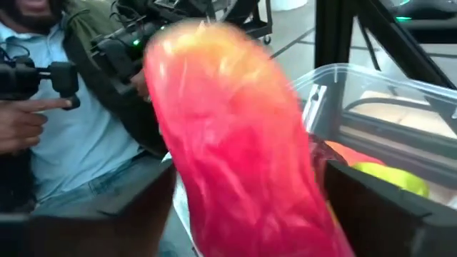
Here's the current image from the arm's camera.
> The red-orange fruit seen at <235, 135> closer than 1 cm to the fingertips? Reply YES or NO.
NO
